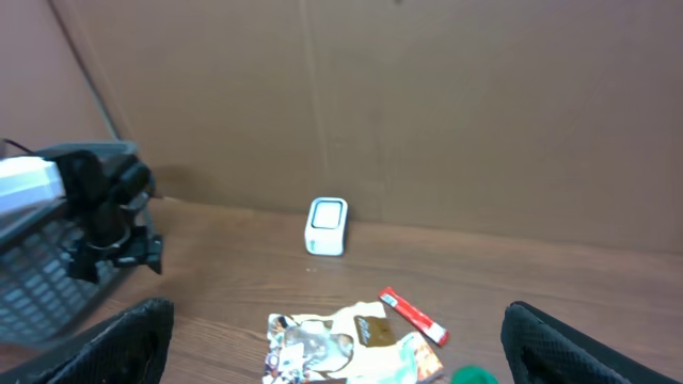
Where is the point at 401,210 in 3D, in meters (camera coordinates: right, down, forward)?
(0.163, 0.052, 0.895)

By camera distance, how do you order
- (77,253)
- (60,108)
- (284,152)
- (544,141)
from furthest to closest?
(60,108) → (284,152) → (544,141) → (77,253)

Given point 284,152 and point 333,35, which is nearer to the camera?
point 333,35

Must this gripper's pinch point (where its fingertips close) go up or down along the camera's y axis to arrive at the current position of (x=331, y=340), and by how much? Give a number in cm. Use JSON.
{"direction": "down", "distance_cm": 23.4}

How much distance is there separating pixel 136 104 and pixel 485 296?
3.476ft

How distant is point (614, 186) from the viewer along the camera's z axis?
68.4 centimetres

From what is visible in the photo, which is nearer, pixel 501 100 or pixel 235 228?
pixel 501 100

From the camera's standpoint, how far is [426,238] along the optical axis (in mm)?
854

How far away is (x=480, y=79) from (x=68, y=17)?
1.062 m

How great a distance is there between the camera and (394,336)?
636 mm

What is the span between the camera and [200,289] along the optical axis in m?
0.793

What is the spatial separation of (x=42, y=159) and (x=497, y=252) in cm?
84.2

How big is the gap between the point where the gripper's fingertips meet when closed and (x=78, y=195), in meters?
0.532

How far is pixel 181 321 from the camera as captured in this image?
72.2 cm

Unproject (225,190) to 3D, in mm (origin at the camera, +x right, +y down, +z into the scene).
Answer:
(-353, -1, 1083)

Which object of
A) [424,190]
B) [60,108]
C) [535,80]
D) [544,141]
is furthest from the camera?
[60,108]

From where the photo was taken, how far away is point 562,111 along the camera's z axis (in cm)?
64.2

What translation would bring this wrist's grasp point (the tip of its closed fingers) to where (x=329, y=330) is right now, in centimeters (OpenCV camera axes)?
(-1.7, 22.7, 55.4)

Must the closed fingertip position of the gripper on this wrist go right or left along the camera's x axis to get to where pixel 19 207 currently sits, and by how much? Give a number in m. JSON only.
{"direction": "left", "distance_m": 0.413}

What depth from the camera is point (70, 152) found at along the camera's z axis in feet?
1.526

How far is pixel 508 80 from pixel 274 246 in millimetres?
645

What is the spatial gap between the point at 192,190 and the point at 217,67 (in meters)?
0.459

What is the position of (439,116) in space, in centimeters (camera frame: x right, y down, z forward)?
(21.2, -15.5, 72.8)

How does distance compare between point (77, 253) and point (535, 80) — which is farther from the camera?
point (535, 80)

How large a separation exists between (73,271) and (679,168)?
108.7cm

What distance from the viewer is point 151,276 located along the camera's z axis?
0.845 m

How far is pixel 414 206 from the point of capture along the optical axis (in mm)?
874
